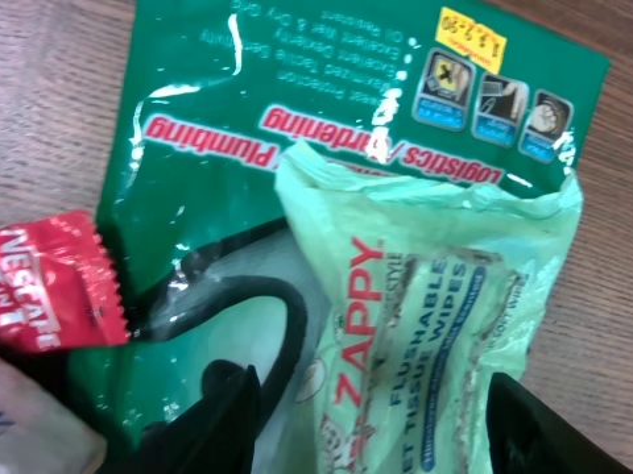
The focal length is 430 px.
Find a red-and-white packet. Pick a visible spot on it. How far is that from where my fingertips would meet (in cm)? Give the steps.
Where the fingertips would meet: pixel (372, 392), depth ≈ 9.5 cm
Red-and-white packet: pixel (36, 277), depth ≈ 9.7 cm
Forward = object depth - fingertip depth = 9.7 - 9.5 = 0.2 cm
Right of the fingertips ≈ -7.7 cm
Down from the fingertips ≈ -2.5 cm
Total distance = sqrt(forward^2 + right^2 + down^2) = sqrt(0.2^2 + (-7.7)^2 + (-2.5)^2) = 8.1 cm
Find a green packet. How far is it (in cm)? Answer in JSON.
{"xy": [434, 254], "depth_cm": 8.4}
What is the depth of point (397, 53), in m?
0.116
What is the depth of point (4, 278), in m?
0.096
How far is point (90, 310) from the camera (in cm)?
9.9
